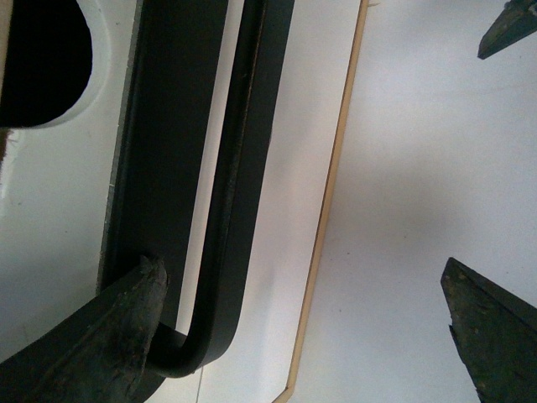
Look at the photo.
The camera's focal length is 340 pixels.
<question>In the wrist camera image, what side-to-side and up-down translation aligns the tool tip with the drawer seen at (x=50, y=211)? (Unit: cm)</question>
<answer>Left 6.3 cm, then up 2.6 cm</answer>
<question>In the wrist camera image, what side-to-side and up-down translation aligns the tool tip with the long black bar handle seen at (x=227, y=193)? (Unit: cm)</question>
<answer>Left 2.0 cm, then up 2.9 cm</answer>
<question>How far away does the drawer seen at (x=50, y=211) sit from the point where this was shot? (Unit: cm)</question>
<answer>8.0 cm</answer>
